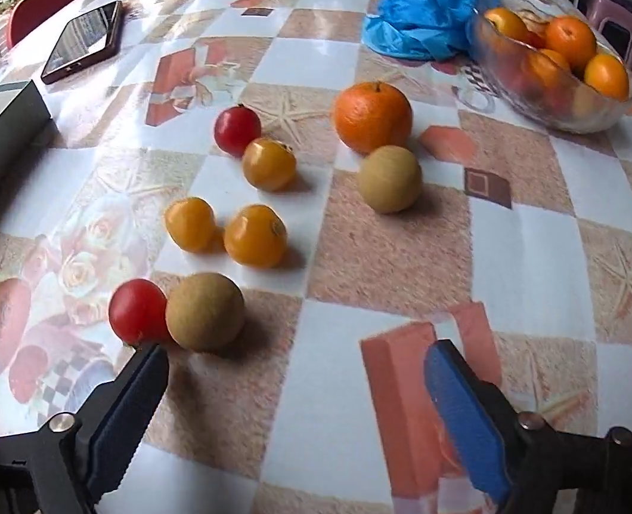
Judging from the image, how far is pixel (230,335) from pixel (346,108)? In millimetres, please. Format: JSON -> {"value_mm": 107}
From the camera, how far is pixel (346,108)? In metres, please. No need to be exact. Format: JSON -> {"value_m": 0.15}
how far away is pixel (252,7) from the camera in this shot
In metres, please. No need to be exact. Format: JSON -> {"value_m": 0.27}
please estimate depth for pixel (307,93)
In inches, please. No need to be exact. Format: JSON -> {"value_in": 8}
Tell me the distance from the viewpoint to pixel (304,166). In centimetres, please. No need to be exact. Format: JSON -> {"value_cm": 17}
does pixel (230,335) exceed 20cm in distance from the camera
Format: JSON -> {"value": false}
